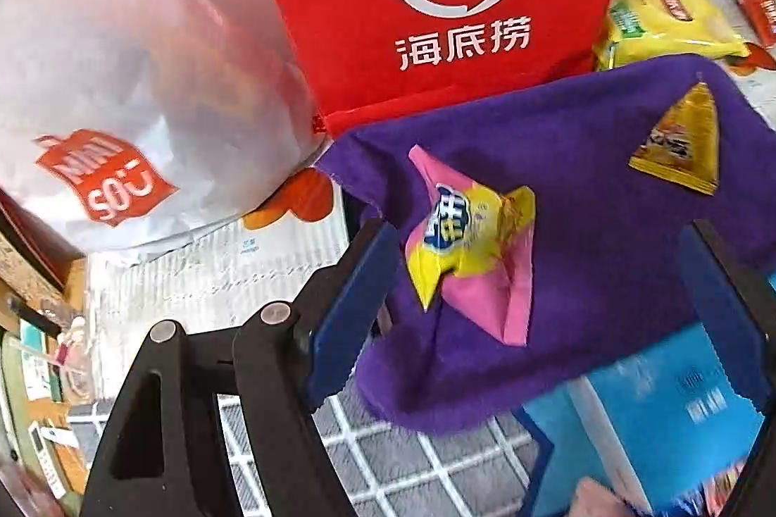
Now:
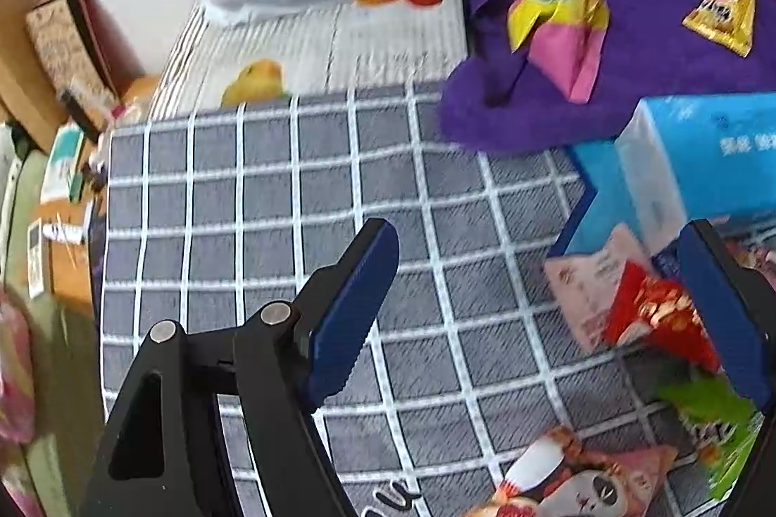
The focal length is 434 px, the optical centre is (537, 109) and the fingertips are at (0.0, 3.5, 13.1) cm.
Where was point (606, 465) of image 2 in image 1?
out of view
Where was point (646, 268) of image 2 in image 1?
out of view
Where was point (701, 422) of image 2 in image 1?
out of view
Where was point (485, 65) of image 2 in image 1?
[397, 328]
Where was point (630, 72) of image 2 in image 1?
[573, 277]
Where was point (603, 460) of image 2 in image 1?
out of view
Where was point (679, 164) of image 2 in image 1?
[635, 448]
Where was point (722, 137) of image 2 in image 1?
[690, 400]
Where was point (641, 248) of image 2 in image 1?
[610, 495]
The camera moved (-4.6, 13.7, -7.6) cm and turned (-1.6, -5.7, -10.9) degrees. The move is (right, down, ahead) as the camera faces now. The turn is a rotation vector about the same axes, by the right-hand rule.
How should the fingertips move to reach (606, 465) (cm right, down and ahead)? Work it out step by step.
In image 1: out of view, so can't triangulate
Estimated depth ~ 14.0 cm
Right of the camera ~ 3.0 cm
Down from the camera ~ 15.5 cm
Offset = (right, down, depth) - fingertips = (3.0, 15.5, 14.0) - (0.0, 3.5, 13.1) = (3.0, 12.0, 0.9) cm
If I closed now, would that point be between the fingertips? no
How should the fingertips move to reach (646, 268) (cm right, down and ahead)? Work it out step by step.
In image 1: out of view, so can't triangulate
Estimated depth ~ 23.7 cm
Right of the camera ~ 6.4 cm
Down from the camera ~ 9.3 cm
Offset = (right, down, depth) - fingertips = (6.4, 9.3, 23.7) - (0.0, 3.5, 13.1) = (6.4, 5.8, 10.6) cm
If I closed now, would that point be between the fingertips? no
